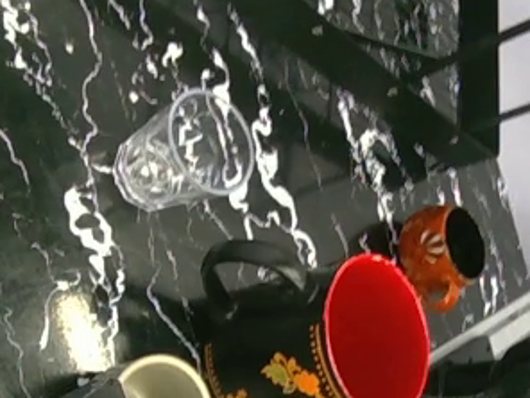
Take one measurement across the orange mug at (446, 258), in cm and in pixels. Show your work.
Actual size ≈ 8.1 cm
Opposite edges: (418, 211), (465, 288)
Size in the image = √((465 − 418)² + (288 − 211)²) = 90 px
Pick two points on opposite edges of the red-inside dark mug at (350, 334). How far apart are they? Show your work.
Actual size ≈ 14.2 cm
Opposite edges: (215, 334), (428, 334)
Size in the image = 428 − 215 = 213 px
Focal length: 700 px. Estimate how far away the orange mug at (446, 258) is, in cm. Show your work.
Distance from the camera = focal length × actual size ÷ size in the image = 700 × 8.1 ÷ 90 = 63.0 cm
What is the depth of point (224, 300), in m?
0.450
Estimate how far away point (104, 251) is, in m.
0.426
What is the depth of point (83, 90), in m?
0.433
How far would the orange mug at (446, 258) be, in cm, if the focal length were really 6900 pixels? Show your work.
Distance from the camera = focal length × actual size ÷ size in the image = 6900 × 8.1 ÷ 90 = 621.0 cm
